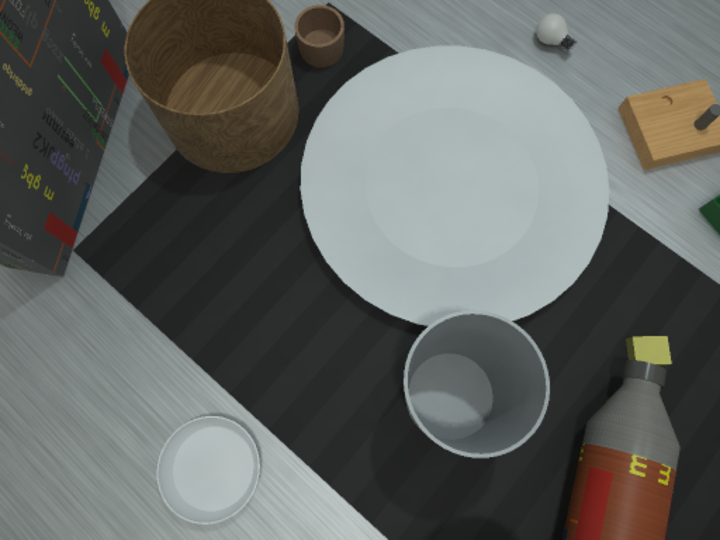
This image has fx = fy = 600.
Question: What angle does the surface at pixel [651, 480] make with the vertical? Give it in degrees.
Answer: 79°.

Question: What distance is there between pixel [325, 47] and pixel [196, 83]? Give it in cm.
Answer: 13cm.

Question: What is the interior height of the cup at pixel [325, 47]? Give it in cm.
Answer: 3cm.

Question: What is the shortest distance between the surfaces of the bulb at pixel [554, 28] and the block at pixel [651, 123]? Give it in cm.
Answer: 7cm.

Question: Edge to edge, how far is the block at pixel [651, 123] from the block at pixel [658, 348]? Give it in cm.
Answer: 15cm.

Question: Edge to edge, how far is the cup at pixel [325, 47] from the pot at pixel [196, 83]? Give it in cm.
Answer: 2cm.

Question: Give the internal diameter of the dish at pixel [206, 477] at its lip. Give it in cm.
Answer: 8cm.

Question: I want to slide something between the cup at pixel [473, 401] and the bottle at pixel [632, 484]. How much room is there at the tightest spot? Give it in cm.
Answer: 6cm.

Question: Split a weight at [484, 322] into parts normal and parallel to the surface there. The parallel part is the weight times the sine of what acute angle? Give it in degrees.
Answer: 85°.

